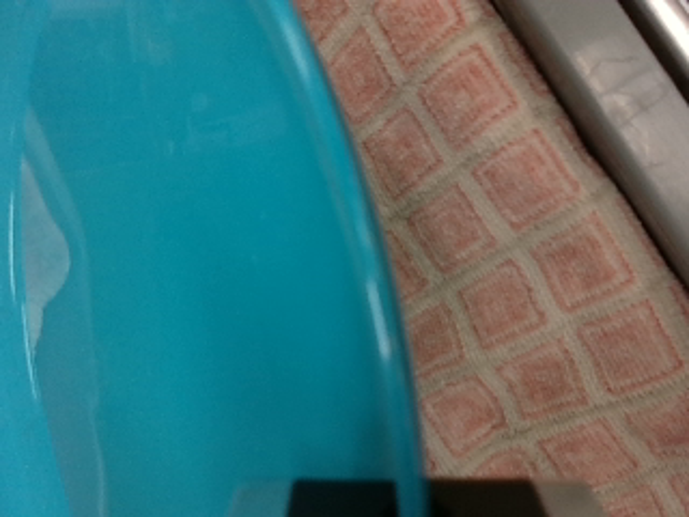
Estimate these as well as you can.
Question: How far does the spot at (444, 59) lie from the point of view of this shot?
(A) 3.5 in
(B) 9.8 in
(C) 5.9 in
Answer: C

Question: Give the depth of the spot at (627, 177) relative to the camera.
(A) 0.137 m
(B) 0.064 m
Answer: A

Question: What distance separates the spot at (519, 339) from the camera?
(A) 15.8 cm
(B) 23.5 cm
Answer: A

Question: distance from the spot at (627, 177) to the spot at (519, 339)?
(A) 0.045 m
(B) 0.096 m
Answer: A

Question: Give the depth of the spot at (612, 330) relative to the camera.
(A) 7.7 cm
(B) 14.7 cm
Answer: B

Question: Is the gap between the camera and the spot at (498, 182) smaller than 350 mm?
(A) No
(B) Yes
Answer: B

